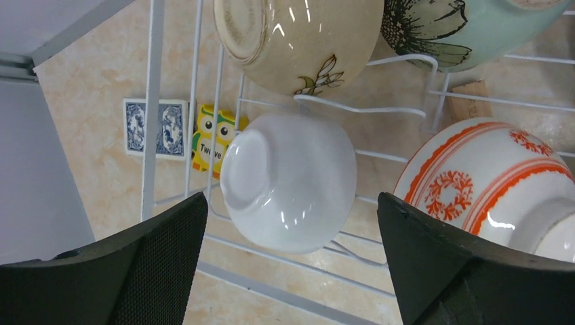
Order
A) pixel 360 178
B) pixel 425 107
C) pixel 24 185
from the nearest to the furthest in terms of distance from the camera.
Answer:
pixel 425 107 < pixel 360 178 < pixel 24 185

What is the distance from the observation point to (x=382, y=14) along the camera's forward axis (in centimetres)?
16.8

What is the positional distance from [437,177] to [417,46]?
0.262 feet

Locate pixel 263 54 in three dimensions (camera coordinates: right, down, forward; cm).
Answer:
(-1.7, -6.3, 17.0)

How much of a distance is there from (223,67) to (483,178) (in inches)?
9.97

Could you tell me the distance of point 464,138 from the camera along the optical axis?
0.16 m

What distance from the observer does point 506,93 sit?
0.732 feet

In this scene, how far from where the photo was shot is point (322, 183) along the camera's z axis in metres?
0.18

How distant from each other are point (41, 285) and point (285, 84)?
15.7 centimetres

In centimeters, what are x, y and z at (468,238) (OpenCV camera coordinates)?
(5.3, 2.3, 8.8)

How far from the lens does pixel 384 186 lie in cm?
26.6

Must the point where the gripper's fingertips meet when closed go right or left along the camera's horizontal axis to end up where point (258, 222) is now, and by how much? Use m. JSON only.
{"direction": "left", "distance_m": 0.021}

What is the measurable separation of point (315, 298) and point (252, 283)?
138mm

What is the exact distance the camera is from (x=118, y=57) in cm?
34.7

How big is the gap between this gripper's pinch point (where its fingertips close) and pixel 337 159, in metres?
0.05

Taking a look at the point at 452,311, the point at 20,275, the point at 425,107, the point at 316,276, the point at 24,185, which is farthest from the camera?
the point at 24,185

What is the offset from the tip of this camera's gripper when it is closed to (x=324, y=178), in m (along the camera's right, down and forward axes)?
(0.020, -0.009, 0.034)

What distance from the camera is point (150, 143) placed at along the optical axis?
0.673ft

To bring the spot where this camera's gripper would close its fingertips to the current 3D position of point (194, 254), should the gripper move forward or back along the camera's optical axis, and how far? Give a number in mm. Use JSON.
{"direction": "back", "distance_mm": 21}

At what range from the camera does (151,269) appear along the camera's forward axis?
91 mm

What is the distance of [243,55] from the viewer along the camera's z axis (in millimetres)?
183

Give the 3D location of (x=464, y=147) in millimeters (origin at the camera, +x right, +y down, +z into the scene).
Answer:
(92, -8, 154)

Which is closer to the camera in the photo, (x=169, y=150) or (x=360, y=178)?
(x=360, y=178)

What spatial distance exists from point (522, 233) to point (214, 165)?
254 mm

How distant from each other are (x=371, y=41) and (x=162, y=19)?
136mm

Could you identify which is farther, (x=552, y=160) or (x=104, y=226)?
(x=104, y=226)

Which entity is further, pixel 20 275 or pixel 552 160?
pixel 552 160
